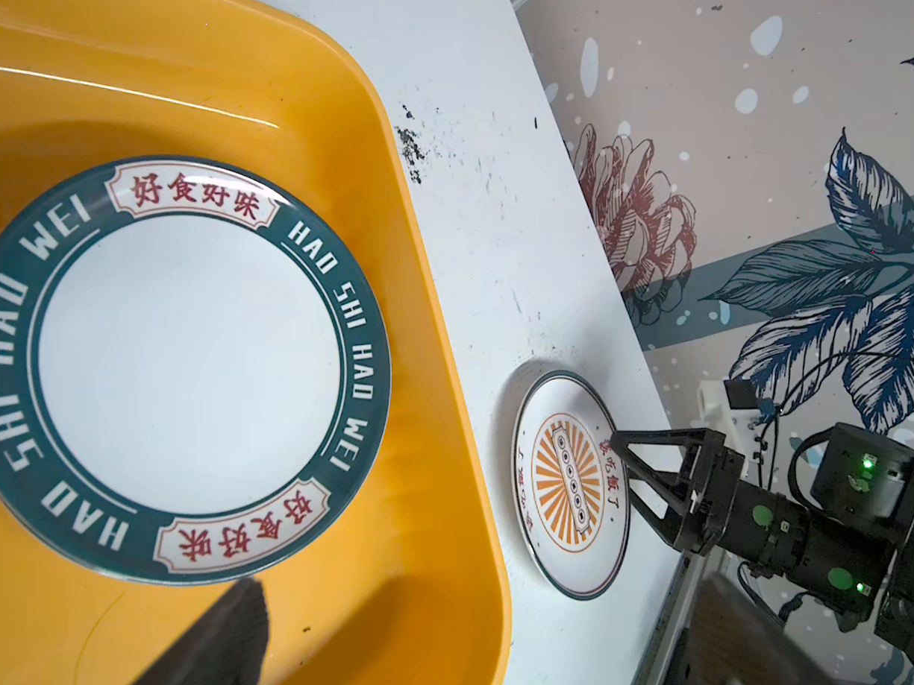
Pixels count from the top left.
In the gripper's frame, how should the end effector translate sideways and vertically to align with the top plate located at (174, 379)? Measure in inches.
Left: 5.4 in / down: 1.6 in
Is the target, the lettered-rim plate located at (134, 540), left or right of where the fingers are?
Left
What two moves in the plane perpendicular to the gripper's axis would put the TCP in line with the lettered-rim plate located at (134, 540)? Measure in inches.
Left: 5.1 in / down: 2.8 in
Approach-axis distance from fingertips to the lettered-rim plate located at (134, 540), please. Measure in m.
Approximately 0.071 m
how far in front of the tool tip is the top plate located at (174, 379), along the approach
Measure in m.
Approximately 0.127 m
